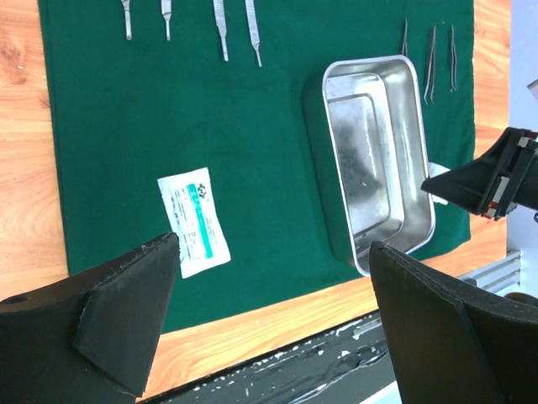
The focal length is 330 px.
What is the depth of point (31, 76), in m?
0.235
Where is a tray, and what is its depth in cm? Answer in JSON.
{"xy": [363, 115], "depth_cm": 41.7}
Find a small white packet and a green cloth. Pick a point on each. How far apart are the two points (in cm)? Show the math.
Small white packet: pixel (186, 193), depth ~ 29.7 cm
Green cloth: pixel (148, 108), depth ~ 27.7 cm
Offset in the image plane ~ 7.6 cm
Depth offset = 29.7 - 27.7 = 2.0 cm
Distance = sqrt(offset in the image plane**2 + depth offset**2) = sqrt(7.6**2 + 2.0**2) = 7.9 cm
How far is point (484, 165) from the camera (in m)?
0.361
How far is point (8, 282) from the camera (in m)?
0.234
